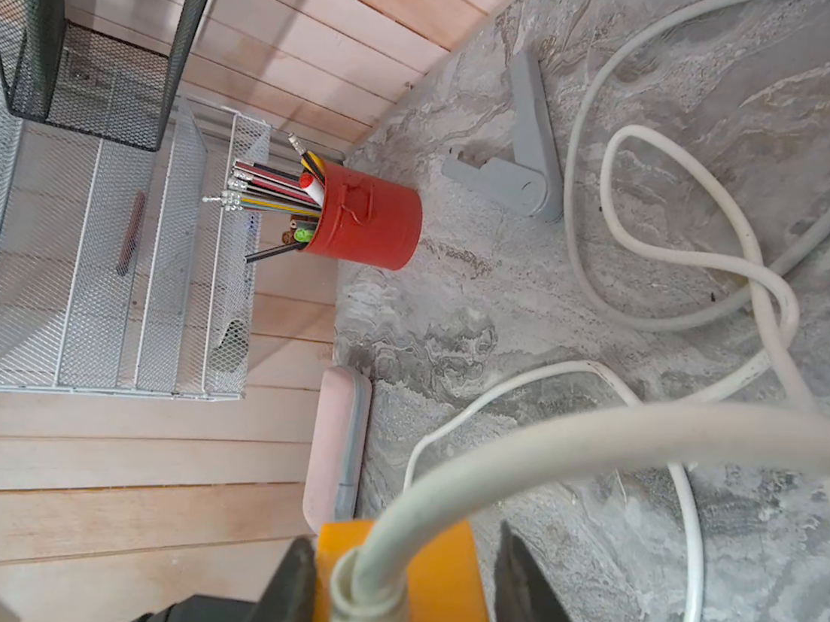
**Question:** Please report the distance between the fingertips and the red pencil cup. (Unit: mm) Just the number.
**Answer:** 437

